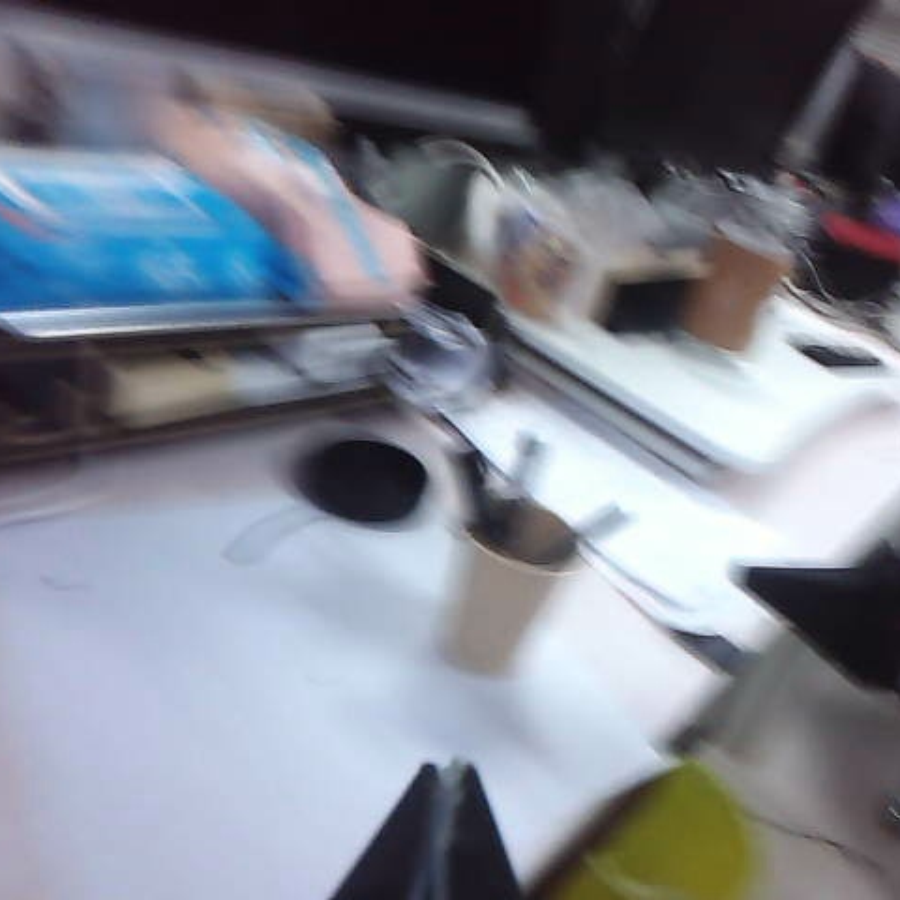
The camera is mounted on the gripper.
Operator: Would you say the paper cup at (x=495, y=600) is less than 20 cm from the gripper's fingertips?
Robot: No.
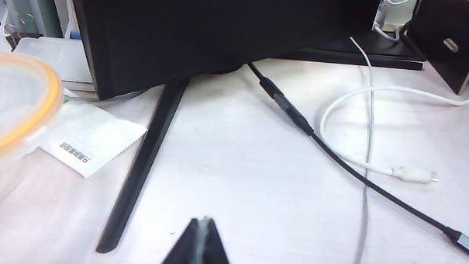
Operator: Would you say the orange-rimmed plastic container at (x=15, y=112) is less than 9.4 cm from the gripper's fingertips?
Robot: No.
